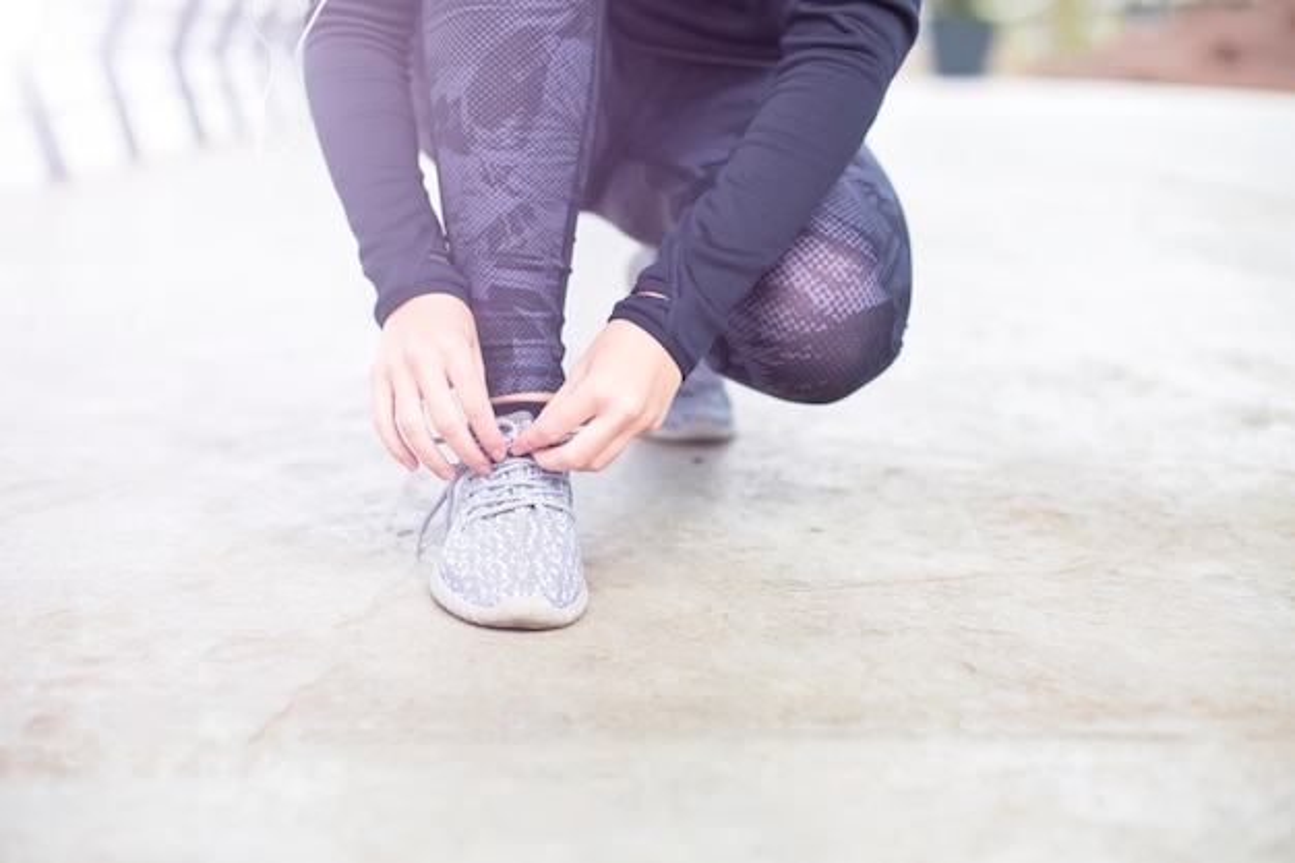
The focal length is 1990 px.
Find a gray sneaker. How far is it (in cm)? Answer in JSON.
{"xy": [509, 545], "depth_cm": 125.9}
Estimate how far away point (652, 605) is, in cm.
129.0
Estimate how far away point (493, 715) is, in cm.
113.6
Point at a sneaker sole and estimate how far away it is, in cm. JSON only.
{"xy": [509, 609], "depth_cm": 123.5}
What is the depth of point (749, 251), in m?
1.24
